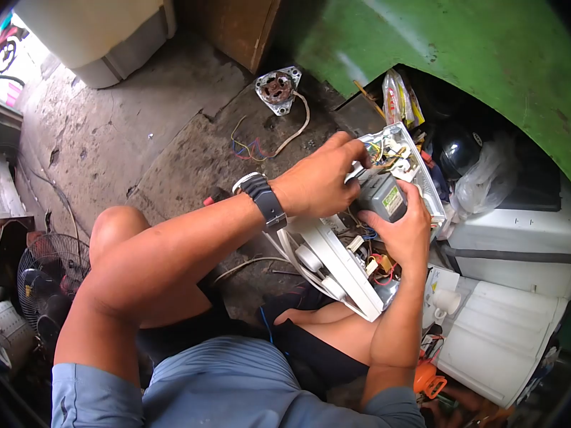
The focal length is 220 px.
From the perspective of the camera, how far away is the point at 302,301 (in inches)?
28.85

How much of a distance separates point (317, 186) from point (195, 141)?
0.583m

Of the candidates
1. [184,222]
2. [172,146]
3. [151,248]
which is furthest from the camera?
[172,146]

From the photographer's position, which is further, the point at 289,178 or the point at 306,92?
the point at 306,92

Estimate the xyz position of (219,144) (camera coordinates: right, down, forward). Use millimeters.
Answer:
(-221, -232, 684)

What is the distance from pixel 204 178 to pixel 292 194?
1.727 ft

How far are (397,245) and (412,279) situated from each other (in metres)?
0.062

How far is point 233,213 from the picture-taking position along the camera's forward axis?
207 mm

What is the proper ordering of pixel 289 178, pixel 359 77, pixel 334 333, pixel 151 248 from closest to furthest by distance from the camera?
1. pixel 151 248
2. pixel 289 178
3. pixel 334 333
4. pixel 359 77

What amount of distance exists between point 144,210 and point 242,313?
0.497 m

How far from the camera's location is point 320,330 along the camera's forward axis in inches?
19.43

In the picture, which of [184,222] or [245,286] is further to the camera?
[245,286]

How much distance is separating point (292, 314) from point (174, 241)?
1.694ft

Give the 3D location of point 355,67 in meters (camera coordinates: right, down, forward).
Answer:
(0.200, -0.416, 0.500)

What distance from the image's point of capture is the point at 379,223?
1.050ft

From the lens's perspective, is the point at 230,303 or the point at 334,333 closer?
the point at 334,333

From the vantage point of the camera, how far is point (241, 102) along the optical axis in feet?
2.279

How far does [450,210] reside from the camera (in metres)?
0.657

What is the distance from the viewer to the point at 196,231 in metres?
0.193

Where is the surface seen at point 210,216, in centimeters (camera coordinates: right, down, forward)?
(-7.2, 0.3, 20.4)

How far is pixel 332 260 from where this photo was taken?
0.303 metres

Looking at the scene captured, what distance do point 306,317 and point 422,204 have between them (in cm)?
42.8

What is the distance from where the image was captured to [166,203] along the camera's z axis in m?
0.633
